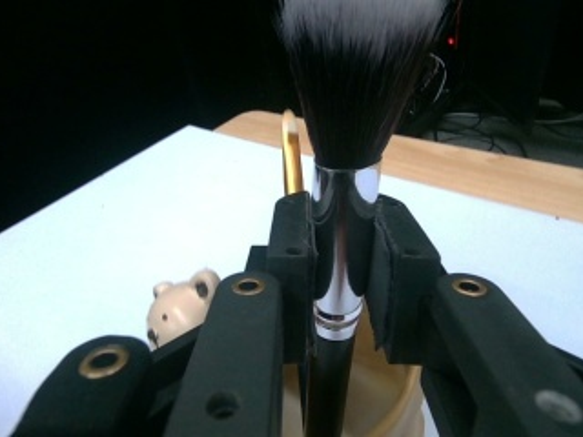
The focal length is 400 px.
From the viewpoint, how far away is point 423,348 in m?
0.078

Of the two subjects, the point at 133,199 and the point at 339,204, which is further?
the point at 133,199

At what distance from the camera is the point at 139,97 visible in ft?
3.668

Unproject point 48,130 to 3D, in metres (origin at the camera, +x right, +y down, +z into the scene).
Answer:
(-0.572, -0.209, 0.949)

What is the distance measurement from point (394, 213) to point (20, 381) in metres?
0.246

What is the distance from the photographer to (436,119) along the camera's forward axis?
5.401ft

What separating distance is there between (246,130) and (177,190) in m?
0.147

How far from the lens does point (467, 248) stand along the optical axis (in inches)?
9.78

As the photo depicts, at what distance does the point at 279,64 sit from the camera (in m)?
1.327

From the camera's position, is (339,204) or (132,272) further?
(132,272)

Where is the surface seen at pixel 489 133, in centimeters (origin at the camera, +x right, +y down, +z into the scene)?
(82.6, -35.4, 161.9)

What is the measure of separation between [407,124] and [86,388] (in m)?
1.677

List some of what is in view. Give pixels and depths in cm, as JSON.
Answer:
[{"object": "makeup brush", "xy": [339, 226], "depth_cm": 8.7}]

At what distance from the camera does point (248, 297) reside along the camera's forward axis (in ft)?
0.224

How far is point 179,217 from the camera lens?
337 mm

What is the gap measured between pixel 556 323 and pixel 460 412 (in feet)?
0.562

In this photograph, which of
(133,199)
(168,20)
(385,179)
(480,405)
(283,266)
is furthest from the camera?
(168,20)

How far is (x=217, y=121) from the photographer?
134.7 cm
